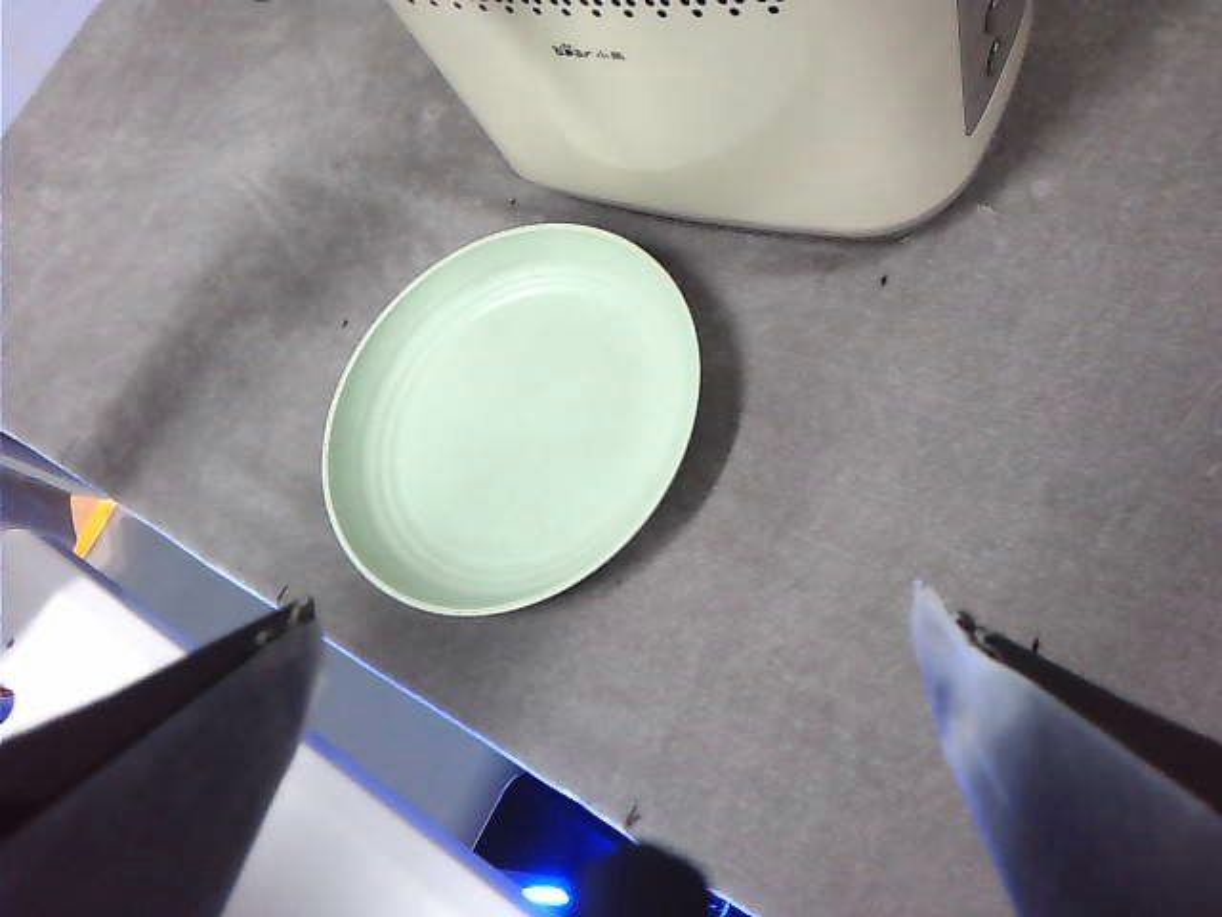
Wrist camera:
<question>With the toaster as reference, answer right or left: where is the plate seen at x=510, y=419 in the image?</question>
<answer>left</answer>
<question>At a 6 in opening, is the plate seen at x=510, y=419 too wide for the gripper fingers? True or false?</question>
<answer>True.</answer>
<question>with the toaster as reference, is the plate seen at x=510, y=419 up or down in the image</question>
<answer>down</answer>
